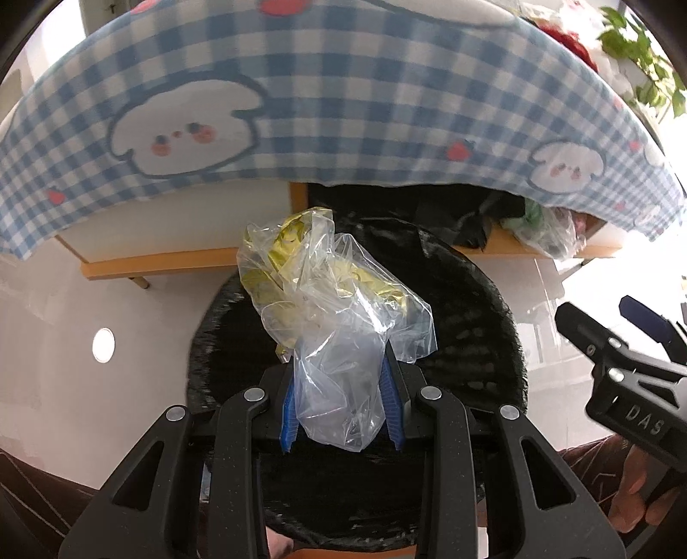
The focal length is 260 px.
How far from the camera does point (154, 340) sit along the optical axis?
0.422 meters

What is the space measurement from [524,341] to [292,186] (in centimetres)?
55.4

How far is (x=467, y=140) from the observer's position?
0.519 ft

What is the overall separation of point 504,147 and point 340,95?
135 millimetres

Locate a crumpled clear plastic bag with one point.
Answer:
[339, 310]

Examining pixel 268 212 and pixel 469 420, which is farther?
pixel 268 212

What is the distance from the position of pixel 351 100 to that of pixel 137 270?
0.365 meters

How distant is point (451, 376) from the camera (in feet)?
0.901

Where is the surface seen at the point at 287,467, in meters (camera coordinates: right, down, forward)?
(-0.051, 0.178, 0.205)

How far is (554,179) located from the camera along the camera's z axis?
18.8 cm

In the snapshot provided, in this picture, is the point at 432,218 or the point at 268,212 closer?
the point at 268,212

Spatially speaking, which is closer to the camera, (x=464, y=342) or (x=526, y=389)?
(x=526, y=389)

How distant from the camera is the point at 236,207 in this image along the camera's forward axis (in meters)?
0.255

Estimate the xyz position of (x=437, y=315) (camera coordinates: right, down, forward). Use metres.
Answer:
(0.103, 0.036, 0.270)

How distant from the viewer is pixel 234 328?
208 millimetres

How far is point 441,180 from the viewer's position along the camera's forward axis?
0.204 metres

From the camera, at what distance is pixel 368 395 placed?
0.312 ft

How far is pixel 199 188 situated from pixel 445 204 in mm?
294

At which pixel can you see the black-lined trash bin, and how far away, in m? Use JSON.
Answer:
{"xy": [485, 301], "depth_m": 0.218}
